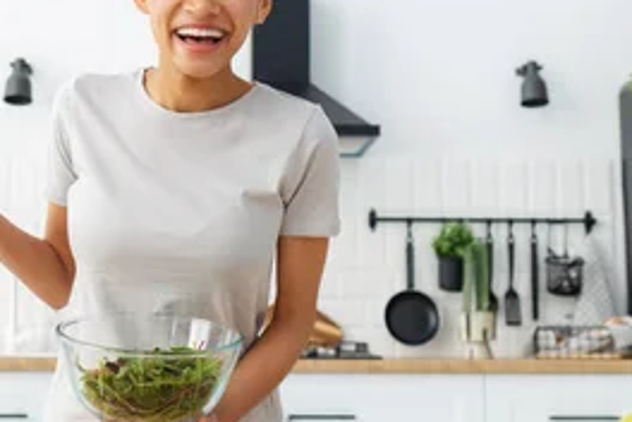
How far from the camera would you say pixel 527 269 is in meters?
4.44

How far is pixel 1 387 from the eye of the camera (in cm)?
361

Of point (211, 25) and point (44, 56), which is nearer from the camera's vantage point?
point (211, 25)

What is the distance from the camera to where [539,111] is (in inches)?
178

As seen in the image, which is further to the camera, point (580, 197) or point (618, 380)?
point (580, 197)

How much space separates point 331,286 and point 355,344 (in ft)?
0.79

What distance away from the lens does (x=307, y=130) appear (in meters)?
1.87

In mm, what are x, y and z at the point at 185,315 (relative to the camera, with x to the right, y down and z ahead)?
(-177, 141, 1785)

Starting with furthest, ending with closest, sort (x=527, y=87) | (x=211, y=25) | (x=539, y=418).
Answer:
(x=527, y=87) → (x=539, y=418) → (x=211, y=25)

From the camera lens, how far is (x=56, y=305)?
2018 millimetres

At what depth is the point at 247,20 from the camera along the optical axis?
1774mm

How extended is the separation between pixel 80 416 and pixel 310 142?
49cm

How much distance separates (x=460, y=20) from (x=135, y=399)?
330 cm

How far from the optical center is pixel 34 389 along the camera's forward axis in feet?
11.9

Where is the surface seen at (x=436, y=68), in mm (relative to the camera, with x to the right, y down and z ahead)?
(410, -485, 4506)

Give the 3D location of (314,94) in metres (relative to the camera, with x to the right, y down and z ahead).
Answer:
(0.00, -0.37, 4.22)

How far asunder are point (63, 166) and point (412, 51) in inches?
107

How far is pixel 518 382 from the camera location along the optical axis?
3.74m

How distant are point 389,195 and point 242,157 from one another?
2.62 meters

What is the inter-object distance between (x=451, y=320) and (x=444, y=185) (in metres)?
0.45

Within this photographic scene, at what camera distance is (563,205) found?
4483 millimetres

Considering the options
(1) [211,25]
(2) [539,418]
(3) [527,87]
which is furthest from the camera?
(3) [527,87]

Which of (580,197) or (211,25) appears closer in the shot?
(211,25)
